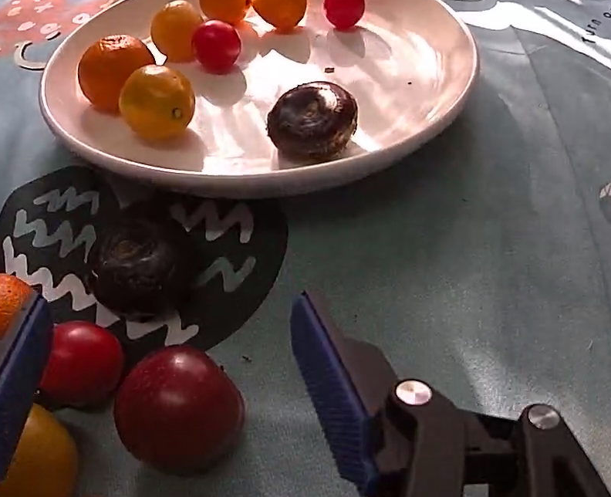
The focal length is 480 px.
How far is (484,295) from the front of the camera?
176 millimetres

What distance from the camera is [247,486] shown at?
0.452 feet

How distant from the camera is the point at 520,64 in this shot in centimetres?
27.5

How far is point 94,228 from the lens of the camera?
20.4 centimetres

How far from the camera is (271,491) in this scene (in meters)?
0.137

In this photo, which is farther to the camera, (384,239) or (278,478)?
(384,239)

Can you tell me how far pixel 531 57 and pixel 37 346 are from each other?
0.320 meters

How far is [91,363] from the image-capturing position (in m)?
0.142

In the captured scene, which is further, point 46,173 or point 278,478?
point 46,173

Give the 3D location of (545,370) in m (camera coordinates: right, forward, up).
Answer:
(0.089, 0.154, -0.046)

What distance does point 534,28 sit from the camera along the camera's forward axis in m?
0.305

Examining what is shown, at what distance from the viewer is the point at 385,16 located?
30.6 cm

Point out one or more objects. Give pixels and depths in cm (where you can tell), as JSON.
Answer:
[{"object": "big red plum", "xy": [180, 408], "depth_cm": 12.1}, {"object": "white plate", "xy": [437, 109]}, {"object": "yellow citrus", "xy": [35, 464], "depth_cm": 11.1}, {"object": "red tomato", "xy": [83, 362], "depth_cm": 14.0}]

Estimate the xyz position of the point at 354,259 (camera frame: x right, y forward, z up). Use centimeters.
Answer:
(2.0, 19.1, -0.5)

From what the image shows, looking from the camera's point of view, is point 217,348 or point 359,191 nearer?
point 217,348

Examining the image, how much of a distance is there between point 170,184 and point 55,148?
0.374ft

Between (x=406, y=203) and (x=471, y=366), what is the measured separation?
80 mm
